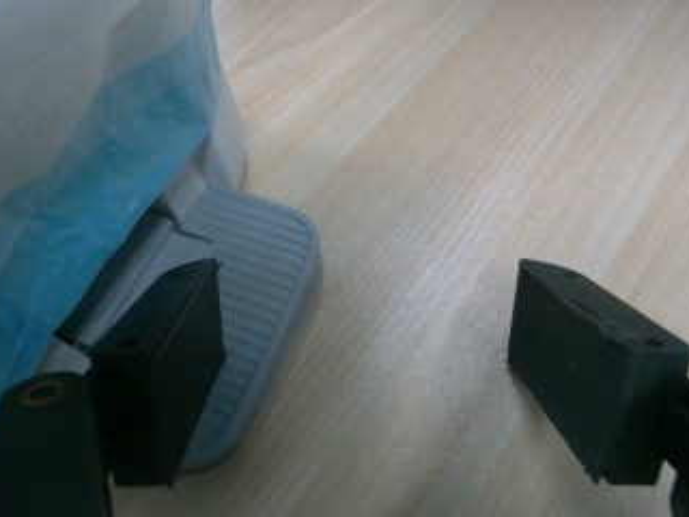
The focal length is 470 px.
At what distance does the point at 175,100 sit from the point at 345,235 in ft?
0.189

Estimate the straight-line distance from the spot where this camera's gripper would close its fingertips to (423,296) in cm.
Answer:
1.7

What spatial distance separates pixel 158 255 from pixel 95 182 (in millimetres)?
34

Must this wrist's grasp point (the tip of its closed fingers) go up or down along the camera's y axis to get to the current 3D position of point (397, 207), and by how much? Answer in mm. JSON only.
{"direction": "up", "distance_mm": 22}

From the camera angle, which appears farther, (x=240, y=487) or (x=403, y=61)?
(x=403, y=61)

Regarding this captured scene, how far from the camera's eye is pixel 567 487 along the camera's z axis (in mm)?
96

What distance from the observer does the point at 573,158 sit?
0.140 metres

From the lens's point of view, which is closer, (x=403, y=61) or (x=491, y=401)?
(x=491, y=401)

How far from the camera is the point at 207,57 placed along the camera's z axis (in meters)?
0.112

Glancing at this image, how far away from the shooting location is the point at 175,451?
0.072 m

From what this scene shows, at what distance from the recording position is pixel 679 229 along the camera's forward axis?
123mm

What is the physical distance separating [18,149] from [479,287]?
0.102m

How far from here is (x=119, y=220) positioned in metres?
0.096

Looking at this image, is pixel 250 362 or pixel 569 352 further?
pixel 250 362

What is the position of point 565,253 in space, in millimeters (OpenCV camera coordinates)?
(58, -1, 124)

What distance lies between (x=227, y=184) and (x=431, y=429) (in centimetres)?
8.7

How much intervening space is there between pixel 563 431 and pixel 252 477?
6.6 centimetres

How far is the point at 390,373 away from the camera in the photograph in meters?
0.113

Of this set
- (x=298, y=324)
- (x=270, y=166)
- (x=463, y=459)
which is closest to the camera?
(x=463, y=459)

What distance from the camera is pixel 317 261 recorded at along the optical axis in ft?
0.416

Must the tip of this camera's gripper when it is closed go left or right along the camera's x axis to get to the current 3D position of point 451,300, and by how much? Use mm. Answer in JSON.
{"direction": "right", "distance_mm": 21}

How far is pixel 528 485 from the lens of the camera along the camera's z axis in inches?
3.80

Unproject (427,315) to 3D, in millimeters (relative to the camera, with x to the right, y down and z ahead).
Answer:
(21, 14, 119)

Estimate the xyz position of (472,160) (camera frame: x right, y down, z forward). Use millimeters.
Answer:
(39, -30, 145)

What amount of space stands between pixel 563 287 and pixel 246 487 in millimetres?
78

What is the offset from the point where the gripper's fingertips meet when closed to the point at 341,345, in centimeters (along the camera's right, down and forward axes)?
(-0.7, 1.4, 0.4)

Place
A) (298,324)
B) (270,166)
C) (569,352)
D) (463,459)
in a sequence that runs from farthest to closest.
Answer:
(270,166), (298,324), (463,459), (569,352)
